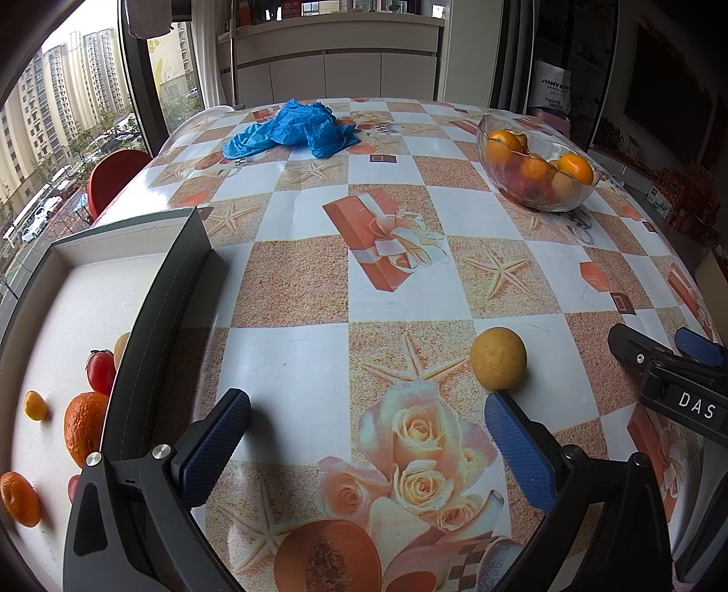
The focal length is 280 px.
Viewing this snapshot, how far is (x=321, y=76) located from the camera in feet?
3.40

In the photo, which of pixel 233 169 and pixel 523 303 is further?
pixel 233 169

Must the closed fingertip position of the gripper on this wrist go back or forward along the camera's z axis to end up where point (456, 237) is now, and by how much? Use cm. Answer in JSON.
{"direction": "forward", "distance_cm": 4.3}

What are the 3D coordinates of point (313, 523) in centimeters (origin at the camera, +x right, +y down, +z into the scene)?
(-2.0, 7.9, 8.2)

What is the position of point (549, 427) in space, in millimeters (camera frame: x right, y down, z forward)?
(84, 53, 101)

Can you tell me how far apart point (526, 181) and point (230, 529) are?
28.0cm

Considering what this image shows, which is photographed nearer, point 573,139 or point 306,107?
point 306,107

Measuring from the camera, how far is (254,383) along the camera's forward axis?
0.12m

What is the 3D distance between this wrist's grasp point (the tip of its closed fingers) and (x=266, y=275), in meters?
0.08

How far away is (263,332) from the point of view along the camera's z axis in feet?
0.43

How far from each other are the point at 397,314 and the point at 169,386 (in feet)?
0.40

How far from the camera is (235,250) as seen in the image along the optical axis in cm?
16.6

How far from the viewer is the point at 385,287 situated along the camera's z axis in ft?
0.48

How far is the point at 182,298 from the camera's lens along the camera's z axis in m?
0.14

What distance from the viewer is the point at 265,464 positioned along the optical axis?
9.5cm

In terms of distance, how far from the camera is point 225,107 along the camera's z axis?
2.656 ft

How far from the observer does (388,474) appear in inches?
3.73

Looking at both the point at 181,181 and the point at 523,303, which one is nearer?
the point at 523,303

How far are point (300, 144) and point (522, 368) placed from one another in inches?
11.90

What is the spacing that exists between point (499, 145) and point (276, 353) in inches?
8.41

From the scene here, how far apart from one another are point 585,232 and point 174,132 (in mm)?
1400

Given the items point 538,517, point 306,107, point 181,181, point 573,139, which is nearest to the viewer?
point 538,517

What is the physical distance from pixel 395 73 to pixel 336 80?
305 mm

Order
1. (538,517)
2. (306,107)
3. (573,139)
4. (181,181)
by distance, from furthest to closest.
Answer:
(573,139) > (306,107) > (181,181) > (538,517)

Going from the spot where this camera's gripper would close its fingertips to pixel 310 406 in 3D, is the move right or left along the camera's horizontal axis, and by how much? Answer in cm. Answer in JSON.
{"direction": "left", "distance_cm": 2.3}

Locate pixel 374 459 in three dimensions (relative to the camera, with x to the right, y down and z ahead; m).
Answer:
(0.003, 0.057, 0.098)

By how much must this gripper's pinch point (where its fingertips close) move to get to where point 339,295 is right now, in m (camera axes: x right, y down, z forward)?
(-0.014, -0.043, 0.013)
